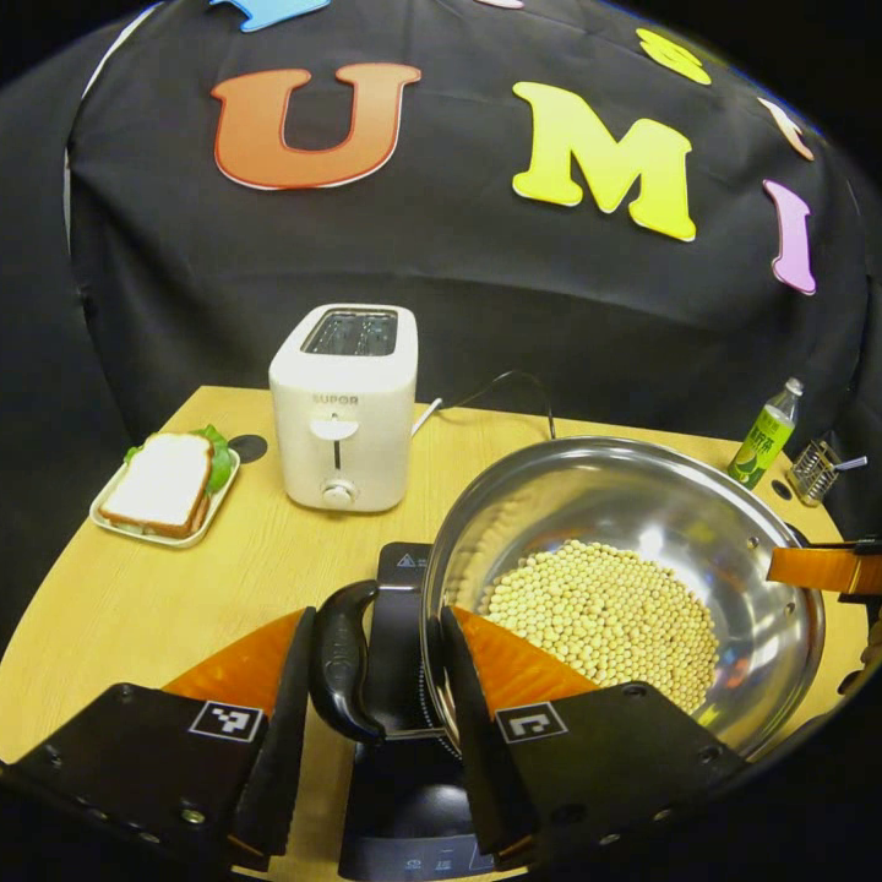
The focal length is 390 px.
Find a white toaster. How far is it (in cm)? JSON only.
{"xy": [342, 369], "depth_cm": 29.4}
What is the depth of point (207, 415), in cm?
50.6
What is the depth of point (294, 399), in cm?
29.2
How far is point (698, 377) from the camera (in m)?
0.565
